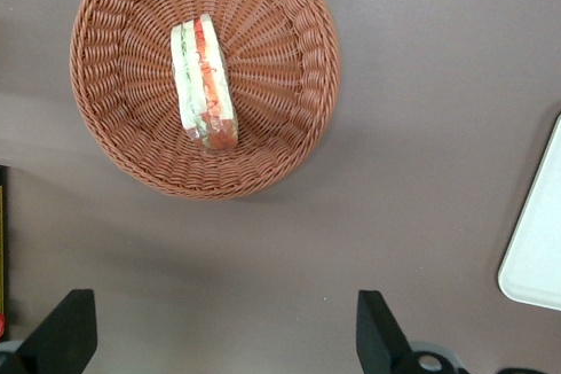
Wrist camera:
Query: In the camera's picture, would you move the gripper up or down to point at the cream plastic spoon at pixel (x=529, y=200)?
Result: Not found.
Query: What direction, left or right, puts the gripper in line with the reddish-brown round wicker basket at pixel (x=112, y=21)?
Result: Left.
